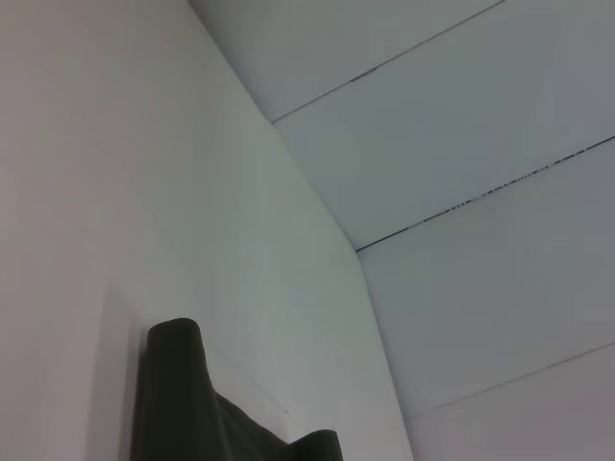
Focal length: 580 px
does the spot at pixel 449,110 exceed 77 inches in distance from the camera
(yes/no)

no

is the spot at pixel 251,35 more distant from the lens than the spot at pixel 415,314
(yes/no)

no

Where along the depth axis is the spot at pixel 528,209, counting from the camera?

approx. 42.7 inches

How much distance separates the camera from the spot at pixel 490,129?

approx. 40.8 inches

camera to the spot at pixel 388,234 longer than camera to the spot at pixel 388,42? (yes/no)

yes

